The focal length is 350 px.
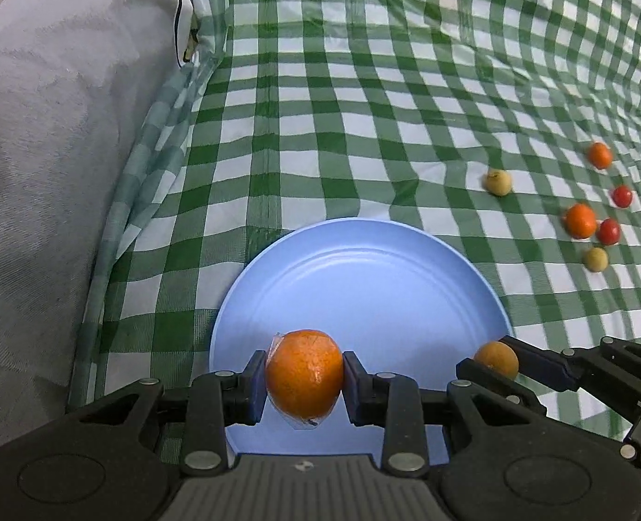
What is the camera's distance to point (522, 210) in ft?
0.987

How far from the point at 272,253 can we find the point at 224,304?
45 mm

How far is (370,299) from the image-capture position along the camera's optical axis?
0.753ft

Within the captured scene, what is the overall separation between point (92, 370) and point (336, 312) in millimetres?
163

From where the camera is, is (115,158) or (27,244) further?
(115,158)

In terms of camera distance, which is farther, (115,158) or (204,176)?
(204,176)

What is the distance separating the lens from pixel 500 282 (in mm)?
256

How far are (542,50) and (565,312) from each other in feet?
1.552

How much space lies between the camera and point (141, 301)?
0.676 feet

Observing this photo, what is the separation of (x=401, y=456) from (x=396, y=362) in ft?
0.516

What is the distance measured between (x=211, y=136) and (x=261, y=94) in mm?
81

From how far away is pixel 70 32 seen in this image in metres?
0.164

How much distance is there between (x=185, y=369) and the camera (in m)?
0.187

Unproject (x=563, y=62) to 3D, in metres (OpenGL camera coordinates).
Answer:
(0.436, 0.358, -0.430)

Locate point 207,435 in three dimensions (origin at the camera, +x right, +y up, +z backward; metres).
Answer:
(-0.024, -0.038, -0.066)

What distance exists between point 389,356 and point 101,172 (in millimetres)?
235

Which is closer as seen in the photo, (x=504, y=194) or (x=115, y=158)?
(x=115, y=158)

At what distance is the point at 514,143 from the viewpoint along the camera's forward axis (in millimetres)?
346

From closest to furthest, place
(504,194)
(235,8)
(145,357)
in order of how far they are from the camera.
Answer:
(145,357), (504,194), (235,8)

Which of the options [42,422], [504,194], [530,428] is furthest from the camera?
[504,194]

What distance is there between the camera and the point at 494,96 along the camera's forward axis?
1.287 ft

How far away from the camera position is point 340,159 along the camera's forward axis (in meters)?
0.292

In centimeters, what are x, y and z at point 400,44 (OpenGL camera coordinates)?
(11.1, 29.6, -40.1)
